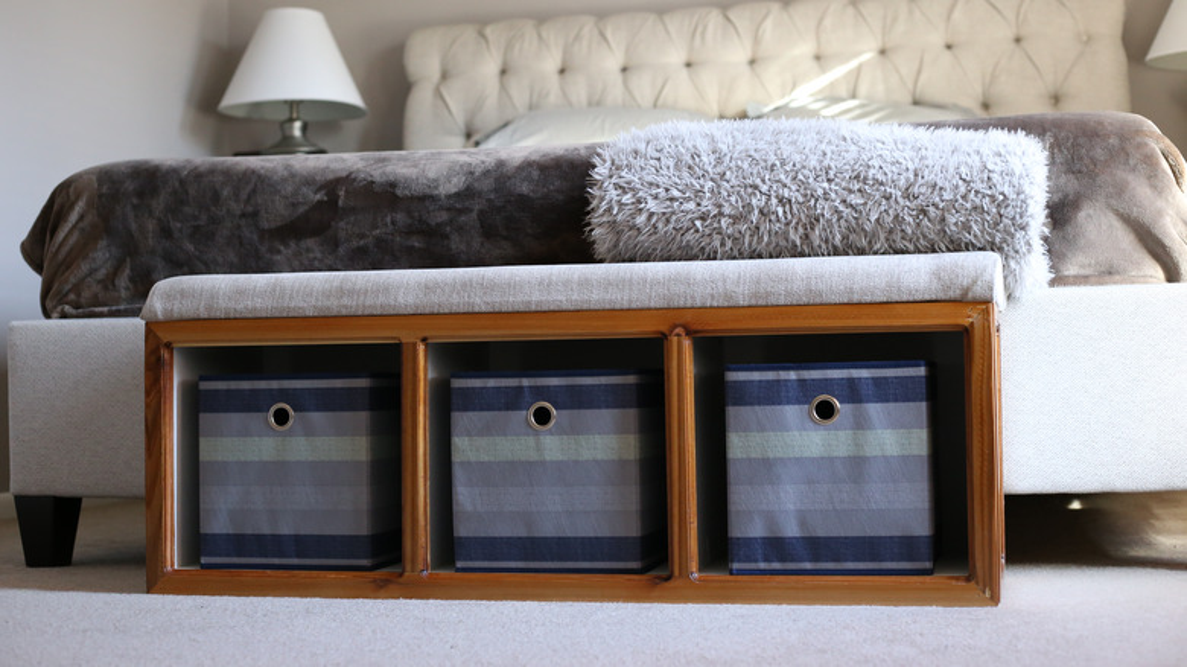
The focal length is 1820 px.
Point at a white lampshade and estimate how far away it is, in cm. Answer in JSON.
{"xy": [292, 72], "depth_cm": 451.2}
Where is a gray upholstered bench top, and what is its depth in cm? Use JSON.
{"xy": [580, 290], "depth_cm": 226.0}
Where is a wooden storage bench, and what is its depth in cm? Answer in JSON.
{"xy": [589, 338], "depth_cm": 235.1}
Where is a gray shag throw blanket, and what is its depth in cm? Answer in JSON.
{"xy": [822, 192], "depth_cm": 233.4}
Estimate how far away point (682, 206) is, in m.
2.37
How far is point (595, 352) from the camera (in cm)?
263.5
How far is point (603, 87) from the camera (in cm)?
449.9
